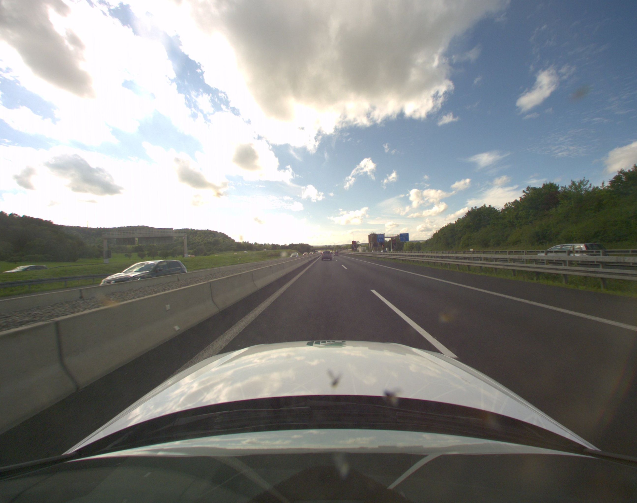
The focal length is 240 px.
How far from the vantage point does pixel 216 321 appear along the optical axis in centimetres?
537

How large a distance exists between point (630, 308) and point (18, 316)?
12.4 m

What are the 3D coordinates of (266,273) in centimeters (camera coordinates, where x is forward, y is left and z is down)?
(1189, 284, 114)

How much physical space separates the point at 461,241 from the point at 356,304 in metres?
75.5

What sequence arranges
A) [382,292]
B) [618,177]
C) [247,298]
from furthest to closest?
[618,177] > [382,292] > [247,298]

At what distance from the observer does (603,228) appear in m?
28.1

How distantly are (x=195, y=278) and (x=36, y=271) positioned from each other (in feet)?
85.2

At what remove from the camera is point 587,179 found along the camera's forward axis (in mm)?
37766

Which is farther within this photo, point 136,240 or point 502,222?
point 136,240

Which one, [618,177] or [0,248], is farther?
[0,248]

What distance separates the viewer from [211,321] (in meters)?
5.39

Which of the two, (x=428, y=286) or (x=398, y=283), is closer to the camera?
(x=428, y=286)

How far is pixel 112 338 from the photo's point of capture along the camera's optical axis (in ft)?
10.9

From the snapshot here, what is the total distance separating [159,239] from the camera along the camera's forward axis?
61.8 metres

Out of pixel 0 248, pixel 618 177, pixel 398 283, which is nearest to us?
pixel 398 283

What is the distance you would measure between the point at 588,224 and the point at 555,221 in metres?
6.77

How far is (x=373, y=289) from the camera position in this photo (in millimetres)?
9396

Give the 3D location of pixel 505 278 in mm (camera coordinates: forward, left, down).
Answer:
(11710, -8965, 1391)

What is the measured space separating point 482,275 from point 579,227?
3086cm

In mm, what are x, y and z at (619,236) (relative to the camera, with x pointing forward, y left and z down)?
(26493, -32977, -1460)

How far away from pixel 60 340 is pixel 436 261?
23357mm

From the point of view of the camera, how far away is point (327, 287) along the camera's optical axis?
33.1 feet

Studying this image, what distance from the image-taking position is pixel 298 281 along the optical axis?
12497mm
